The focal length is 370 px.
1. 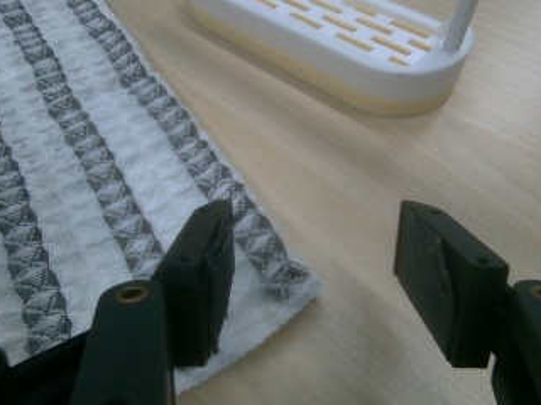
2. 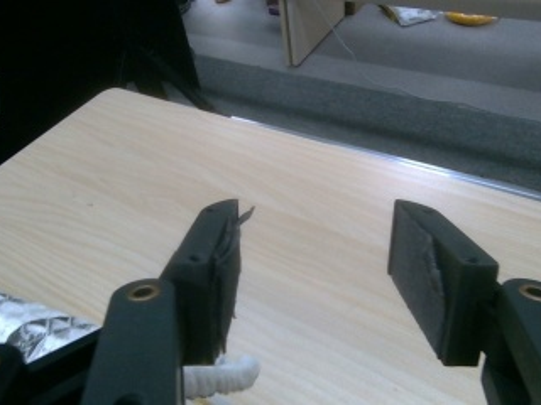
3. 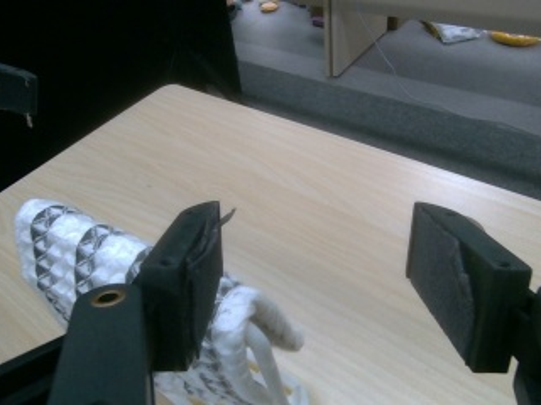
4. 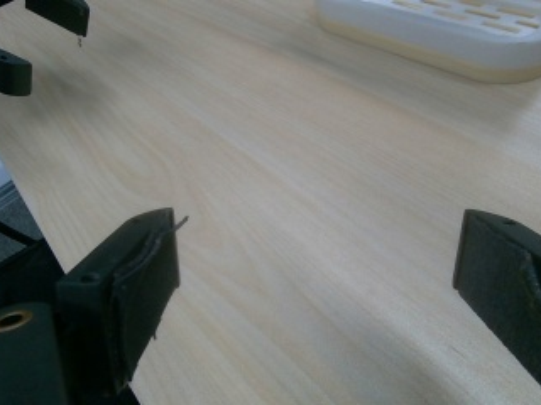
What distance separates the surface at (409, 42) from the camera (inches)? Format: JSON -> {"answer_in": 8.7}
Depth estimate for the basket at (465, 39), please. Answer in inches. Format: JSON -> {"answer_in": 7.7}
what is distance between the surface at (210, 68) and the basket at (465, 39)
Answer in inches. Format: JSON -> {"answer_in": 6.6}
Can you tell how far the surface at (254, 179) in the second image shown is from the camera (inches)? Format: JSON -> {"answer_in": 17.2}
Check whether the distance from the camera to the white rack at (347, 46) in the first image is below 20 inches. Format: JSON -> {"answer": true}
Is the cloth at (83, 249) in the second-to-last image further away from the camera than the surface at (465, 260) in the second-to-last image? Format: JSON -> {"answer": true}
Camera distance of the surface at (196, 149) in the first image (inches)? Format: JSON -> {"answer_in": 6.1}
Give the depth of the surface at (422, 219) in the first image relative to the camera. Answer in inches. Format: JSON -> {"answer_in": 3.4}
